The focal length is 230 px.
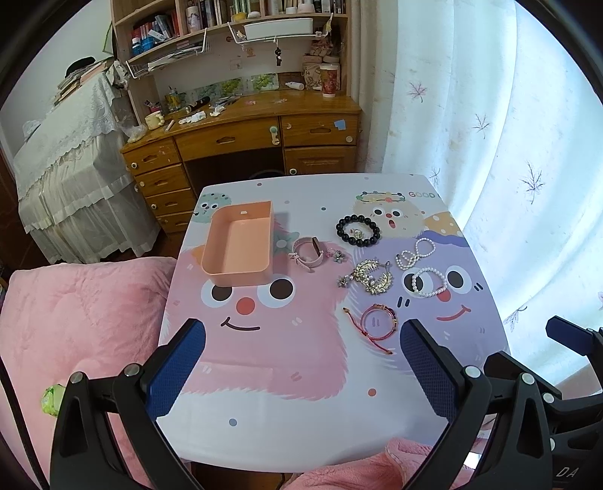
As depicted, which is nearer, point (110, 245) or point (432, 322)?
point (432, 322)

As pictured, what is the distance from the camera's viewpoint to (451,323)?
34.1 cm

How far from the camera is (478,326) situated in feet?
1.076

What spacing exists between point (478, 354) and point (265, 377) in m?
0.374

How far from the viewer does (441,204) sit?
529 millimetres

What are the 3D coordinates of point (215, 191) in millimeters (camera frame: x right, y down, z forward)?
(-239, -179, 602)

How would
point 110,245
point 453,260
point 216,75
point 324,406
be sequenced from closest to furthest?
point 324,406 → point 453,260 → point 216,75 → point 110,245

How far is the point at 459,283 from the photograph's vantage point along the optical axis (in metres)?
0.389

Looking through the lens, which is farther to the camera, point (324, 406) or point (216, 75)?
point (216, 75)

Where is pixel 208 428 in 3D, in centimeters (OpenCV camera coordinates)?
(-14.1, 26.6, 26.4)

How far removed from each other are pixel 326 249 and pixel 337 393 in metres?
0.269

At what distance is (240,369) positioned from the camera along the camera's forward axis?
1.070 ft

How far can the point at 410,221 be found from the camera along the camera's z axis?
494 mm

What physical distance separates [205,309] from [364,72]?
1006mm

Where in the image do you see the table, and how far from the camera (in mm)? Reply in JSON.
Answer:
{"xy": [294, 426], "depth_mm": 270}

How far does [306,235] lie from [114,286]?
2.104 ft

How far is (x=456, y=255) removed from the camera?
42.9cm

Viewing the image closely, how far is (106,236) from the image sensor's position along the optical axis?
1152 mm
